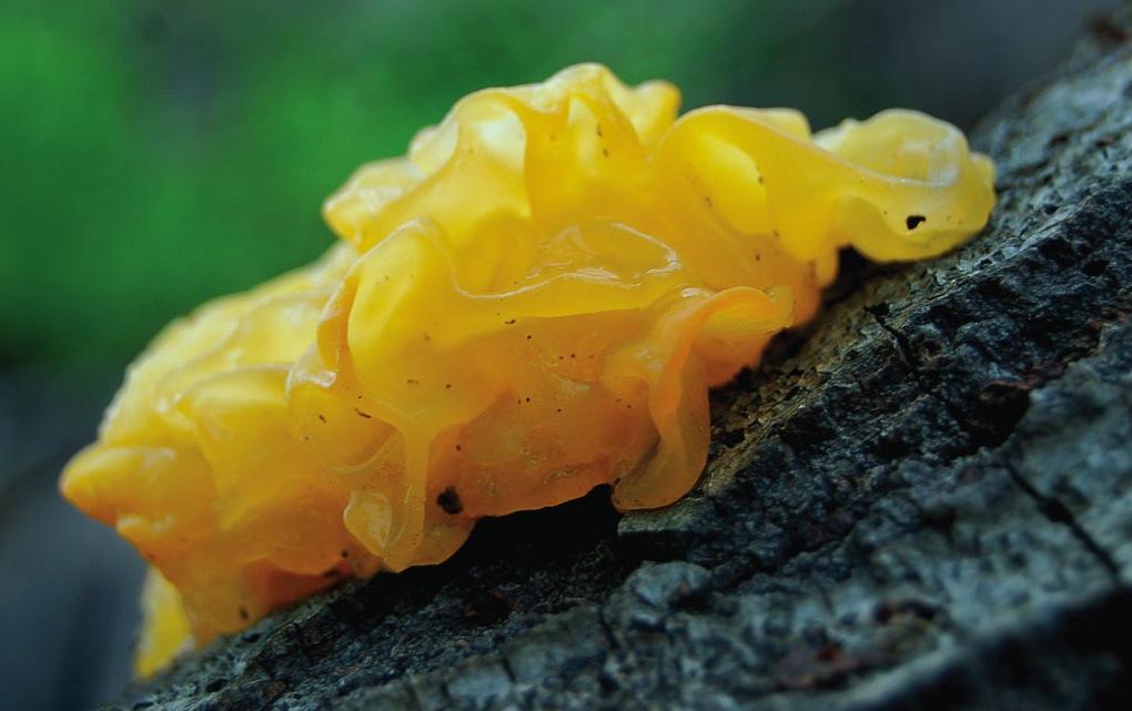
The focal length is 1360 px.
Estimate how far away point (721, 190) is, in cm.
6.8
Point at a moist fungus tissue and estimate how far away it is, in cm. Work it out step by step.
Pixel: (496, 336)
Edges: (115, 527), (951, 125)
Size in the image = sqrt((951 - 115)^2 + (527 - 125)^2) = 928 px
Physical size ≈ 4.5 cm
Distance from the camera = focal length * physical size / size in the image = 1360 * 4.5 / 928 = 6.6 cm
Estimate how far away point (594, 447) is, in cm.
6.2
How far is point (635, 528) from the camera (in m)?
0.058
